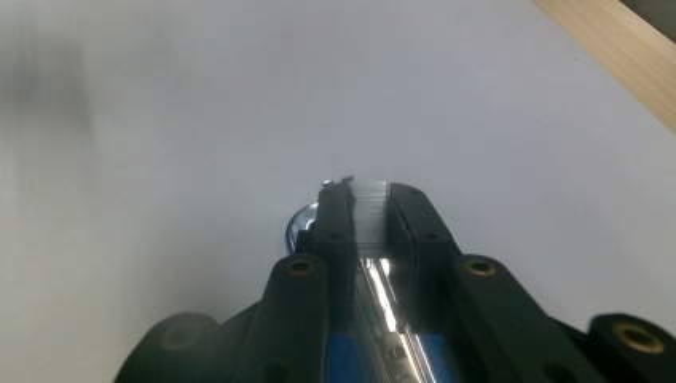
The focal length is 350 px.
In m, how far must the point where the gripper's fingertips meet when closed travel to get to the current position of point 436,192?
0.092

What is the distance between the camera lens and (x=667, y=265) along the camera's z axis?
0.556 ft

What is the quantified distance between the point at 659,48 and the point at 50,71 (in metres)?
0.462

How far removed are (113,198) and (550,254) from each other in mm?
236

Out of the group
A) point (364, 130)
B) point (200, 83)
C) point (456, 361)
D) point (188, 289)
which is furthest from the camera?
point (200, 83)

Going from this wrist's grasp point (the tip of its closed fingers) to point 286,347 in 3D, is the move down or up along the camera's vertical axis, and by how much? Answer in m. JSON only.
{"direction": "down", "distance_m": 0.017}

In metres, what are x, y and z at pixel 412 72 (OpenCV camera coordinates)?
(0.051, -0.081, 0.237)

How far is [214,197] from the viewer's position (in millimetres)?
193

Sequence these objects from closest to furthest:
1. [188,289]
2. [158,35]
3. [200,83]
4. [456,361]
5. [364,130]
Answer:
[456,361]
[188,289]
[364,130]
[200,83]
[158,35]

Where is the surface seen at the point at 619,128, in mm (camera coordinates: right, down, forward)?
(173, -38, 210)

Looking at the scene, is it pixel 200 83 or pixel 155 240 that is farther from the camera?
pixel 200 83

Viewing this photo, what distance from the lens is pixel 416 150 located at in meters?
0.206

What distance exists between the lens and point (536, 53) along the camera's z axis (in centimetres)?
24.4

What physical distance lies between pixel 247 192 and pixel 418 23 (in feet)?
0.601

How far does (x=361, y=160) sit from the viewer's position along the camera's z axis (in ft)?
0.667

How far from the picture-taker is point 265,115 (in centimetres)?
22.1

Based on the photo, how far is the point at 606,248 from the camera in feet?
0.573

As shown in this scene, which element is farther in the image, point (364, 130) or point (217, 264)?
point (364, 130)

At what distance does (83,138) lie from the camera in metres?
0.216

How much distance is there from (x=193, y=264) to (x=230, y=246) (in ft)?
0.065

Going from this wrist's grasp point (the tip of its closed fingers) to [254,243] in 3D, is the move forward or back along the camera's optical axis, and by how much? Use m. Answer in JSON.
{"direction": "forward", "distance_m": 0.067}

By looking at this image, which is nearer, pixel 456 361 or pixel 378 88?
pixel 456 361

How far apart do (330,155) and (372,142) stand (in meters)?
0.027

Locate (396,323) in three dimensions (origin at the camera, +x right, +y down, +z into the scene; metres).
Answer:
(0.019, 0.042, 0.110)

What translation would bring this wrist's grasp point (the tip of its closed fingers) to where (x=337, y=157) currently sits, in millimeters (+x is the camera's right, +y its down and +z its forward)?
(-9, -26, 92)

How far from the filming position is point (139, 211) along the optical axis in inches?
7.48

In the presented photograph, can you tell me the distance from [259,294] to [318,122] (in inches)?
4.29
